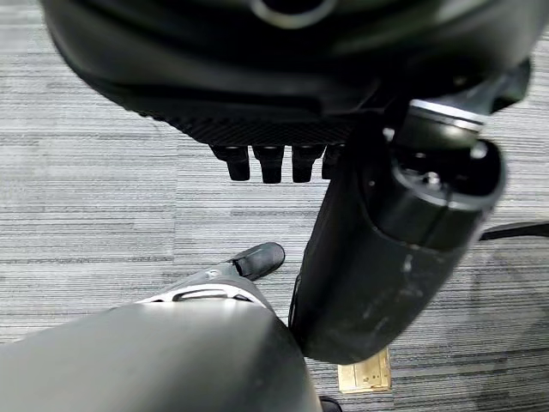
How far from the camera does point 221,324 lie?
104 millimetres

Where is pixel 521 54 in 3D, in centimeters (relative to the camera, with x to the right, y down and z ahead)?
(4.0, -2.7, 4.4)

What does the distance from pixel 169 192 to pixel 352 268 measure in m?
0.605

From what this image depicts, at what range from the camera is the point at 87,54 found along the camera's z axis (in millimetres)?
48

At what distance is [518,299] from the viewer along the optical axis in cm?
62.1

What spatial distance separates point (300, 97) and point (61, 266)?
71.2 centimetres

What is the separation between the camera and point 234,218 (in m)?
0.595

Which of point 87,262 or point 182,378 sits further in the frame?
point 87,262

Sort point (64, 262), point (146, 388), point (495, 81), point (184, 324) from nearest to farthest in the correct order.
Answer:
1. point (495, 81)
2. point (146, 388)
3. point (184, 324)
4. point (64, 262)

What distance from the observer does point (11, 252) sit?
55.6cm

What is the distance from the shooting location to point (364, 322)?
0.235ft

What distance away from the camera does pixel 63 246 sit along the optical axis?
1.847ft

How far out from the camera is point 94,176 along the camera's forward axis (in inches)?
23.19

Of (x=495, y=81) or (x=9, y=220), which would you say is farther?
(x=9, y=220)

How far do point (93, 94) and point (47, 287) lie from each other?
44.7 cm

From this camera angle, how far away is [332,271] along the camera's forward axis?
69 mm

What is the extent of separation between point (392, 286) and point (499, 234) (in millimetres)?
692

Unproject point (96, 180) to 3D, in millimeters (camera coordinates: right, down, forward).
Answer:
(-431, -77, 588)

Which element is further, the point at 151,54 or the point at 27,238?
the point at 27,238

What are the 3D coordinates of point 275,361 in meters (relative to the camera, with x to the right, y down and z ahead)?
(-0.004, 0.046, 0.082)

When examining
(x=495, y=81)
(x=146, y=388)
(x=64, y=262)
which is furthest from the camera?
(x=64, y=262)

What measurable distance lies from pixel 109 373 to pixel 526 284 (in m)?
0.851

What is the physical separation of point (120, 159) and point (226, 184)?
0.248 meters
